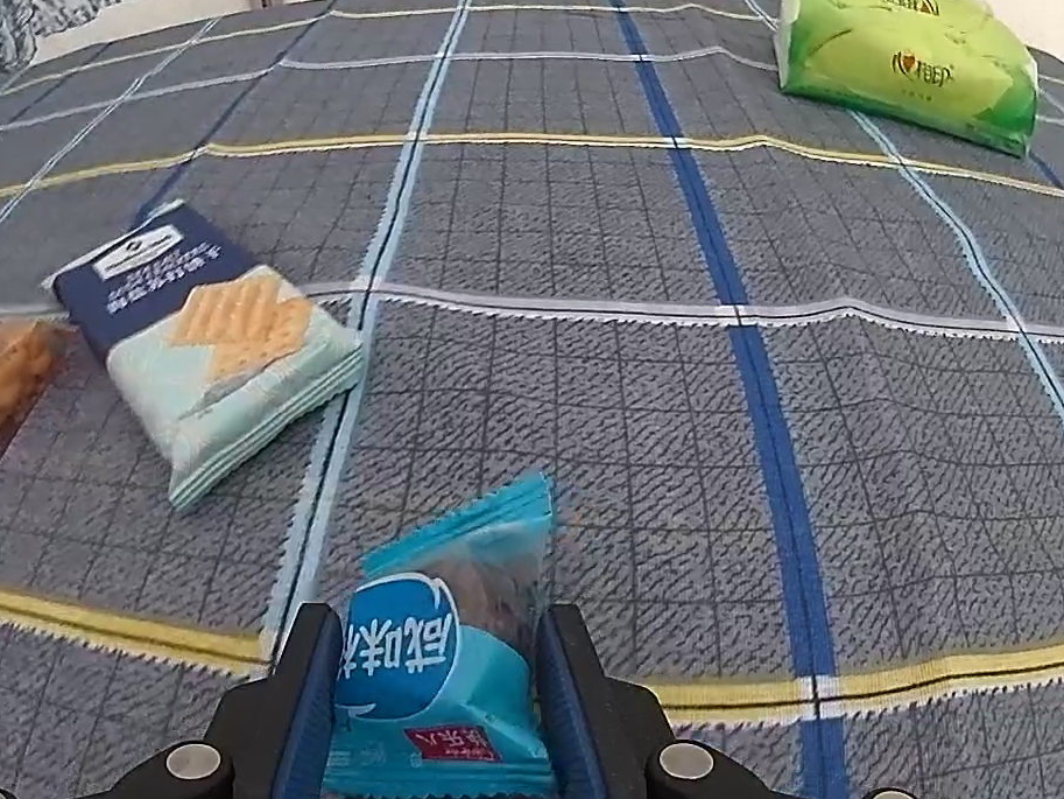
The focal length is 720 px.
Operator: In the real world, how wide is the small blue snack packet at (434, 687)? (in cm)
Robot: 3.0
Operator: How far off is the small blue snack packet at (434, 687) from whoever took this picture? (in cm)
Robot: 9.9
